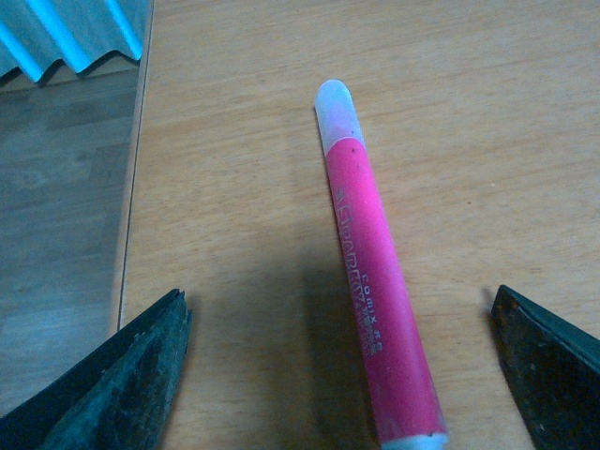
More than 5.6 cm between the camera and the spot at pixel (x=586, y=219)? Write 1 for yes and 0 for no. 1
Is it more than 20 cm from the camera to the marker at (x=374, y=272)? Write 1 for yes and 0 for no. 0
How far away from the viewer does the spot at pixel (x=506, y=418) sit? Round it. Around 9 cm.
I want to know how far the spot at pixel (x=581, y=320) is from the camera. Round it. Around 10 cm.
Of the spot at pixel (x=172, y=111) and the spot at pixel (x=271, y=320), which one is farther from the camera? The spot at pixel (x=172, y=111).
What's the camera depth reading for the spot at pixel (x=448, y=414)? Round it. Around 9 cm.
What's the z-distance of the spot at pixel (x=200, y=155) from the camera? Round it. Around 16 cm.
